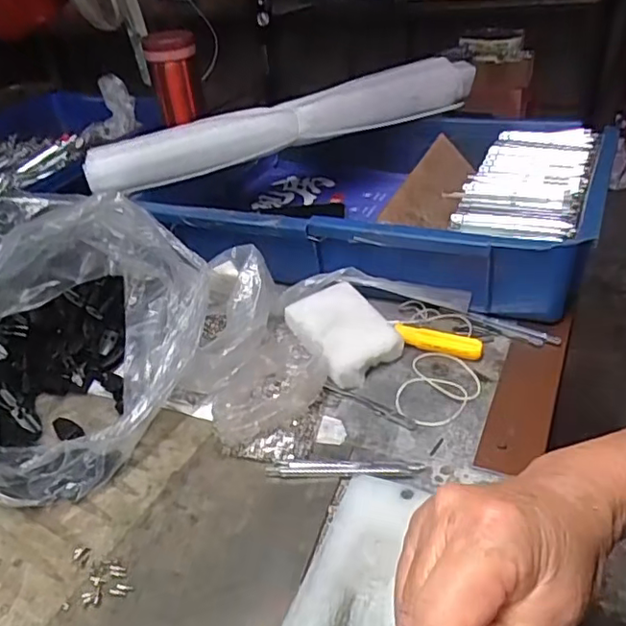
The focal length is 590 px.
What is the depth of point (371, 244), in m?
0.56
